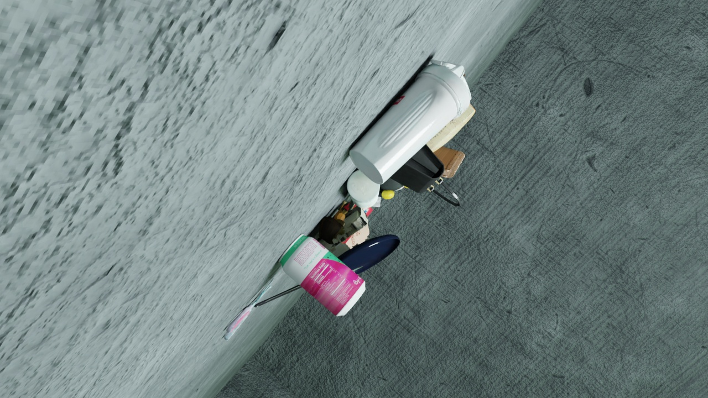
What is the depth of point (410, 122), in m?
0.740
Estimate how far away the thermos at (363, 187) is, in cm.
110.8
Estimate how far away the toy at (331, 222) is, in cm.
114.1
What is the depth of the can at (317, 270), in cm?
99.9
